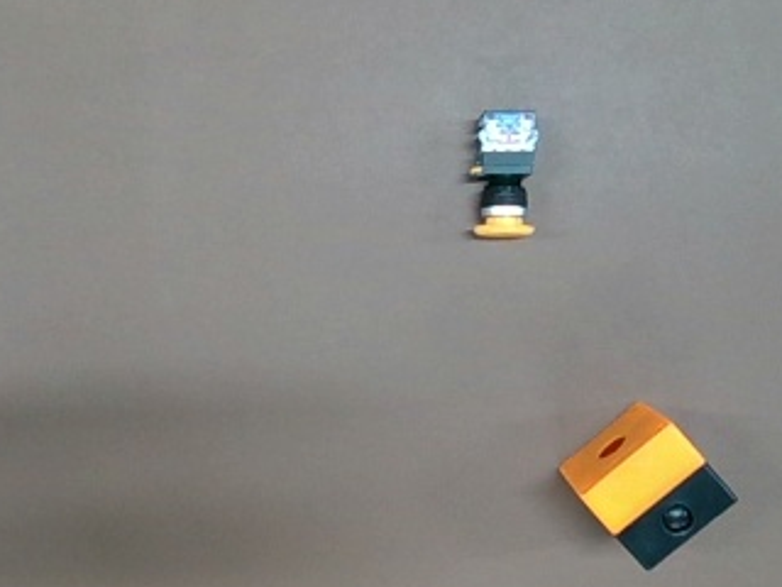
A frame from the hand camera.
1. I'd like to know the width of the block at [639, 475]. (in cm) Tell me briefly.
roughly 7.0 centimetres
